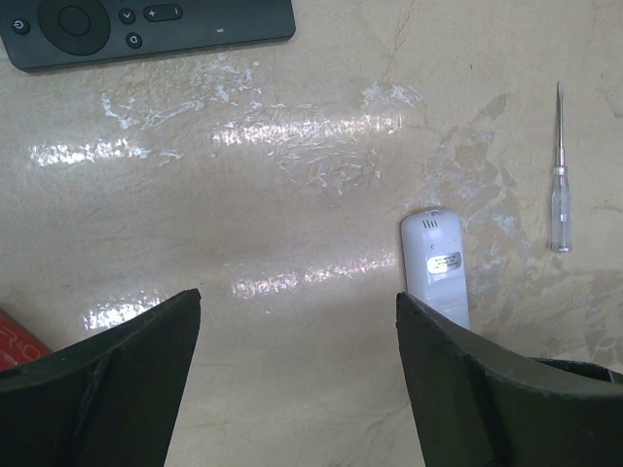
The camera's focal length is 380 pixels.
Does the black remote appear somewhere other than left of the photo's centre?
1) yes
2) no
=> 2) no
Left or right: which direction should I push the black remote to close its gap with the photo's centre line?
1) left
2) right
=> 2) right
